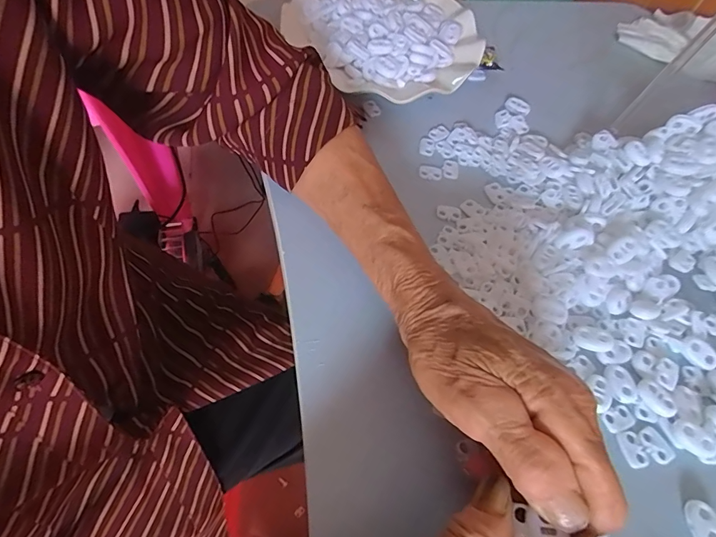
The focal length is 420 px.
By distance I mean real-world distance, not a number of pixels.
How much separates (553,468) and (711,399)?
169mm

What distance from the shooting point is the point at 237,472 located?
0.395 m

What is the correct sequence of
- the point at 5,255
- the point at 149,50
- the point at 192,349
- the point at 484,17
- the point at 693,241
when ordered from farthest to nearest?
1. the point at 484,17
2. the point at 192,349
3. the point at 693,241
4. the point at 149,50
5. the point at 5,255

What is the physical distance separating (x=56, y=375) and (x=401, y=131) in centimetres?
30.5

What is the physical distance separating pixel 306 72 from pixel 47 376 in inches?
9.64

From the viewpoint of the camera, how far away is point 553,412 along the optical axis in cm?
16.8

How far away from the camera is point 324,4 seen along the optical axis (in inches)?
15.80

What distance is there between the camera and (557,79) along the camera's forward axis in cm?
46.9

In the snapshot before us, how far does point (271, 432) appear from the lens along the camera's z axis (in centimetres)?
42.2

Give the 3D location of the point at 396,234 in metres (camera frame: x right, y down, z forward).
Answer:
(0.020, -0.019, 0.234)

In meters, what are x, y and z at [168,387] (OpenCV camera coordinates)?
(-0.160, 0.100, 0.342)

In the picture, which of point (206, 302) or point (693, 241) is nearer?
point (693, 241)

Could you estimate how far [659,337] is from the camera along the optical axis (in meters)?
0.273

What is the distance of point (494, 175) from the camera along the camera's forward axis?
340 millimetres

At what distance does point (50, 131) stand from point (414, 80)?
28.5cm

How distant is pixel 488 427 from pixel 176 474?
0.919 ft

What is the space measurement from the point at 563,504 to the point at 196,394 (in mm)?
287

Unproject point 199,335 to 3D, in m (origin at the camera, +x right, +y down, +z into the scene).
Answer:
(-0.147, 0.061, 0.373)

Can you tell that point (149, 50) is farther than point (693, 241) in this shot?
No

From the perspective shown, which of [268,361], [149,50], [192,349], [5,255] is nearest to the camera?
[5,255]

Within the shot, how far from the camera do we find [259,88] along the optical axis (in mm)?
263

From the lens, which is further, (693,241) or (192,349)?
(192,349)

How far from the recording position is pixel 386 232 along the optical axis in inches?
9.24
